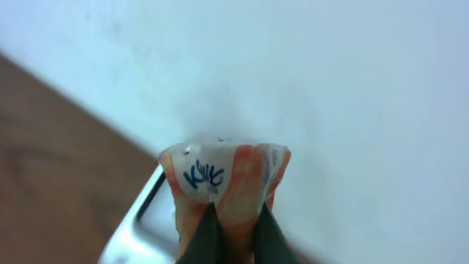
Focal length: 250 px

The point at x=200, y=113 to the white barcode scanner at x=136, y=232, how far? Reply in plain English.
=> About 14.4 cm.
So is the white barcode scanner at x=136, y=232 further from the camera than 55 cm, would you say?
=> No
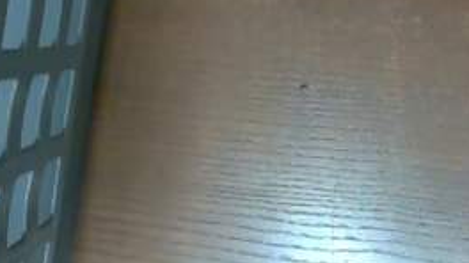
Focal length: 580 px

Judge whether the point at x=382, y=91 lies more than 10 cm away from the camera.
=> Yes
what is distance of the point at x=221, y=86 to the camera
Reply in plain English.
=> The camera is 28.0 cm from the point at x=221, y=86.
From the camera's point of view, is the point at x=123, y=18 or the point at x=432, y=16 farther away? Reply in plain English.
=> The point at x=123, y=18 is further.
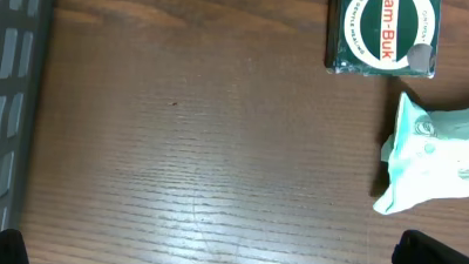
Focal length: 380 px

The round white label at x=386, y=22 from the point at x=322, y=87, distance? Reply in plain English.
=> Close to 5.8 cm.
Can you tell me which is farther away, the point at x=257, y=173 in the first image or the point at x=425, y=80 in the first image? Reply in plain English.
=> the point at x=425, y=80 in the first image
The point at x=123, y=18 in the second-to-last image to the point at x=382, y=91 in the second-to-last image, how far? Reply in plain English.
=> Roughly 12.8 cm in a straight line.
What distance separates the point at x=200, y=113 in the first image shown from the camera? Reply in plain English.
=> About 30.3 cm from the camera.
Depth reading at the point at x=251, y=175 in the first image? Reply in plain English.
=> The point at x=251, y=175 in the first image sits about 8.4 cm away.
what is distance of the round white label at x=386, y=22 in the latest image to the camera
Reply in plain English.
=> Approximately 23.7 cm.
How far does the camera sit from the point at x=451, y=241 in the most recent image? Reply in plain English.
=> Close to 28.6 cm.
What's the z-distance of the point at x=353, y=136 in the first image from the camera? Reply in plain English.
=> 25.5 cm, roughly.
